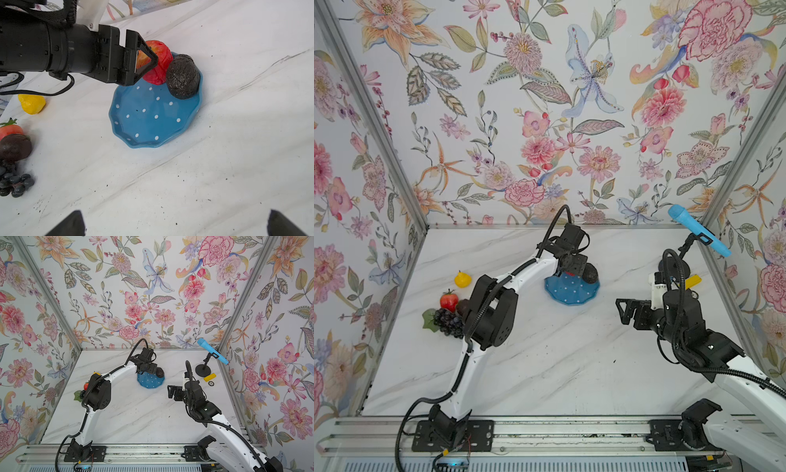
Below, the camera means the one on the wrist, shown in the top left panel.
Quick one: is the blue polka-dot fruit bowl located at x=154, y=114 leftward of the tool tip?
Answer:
yes
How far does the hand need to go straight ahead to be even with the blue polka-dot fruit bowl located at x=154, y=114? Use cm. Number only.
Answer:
25.7
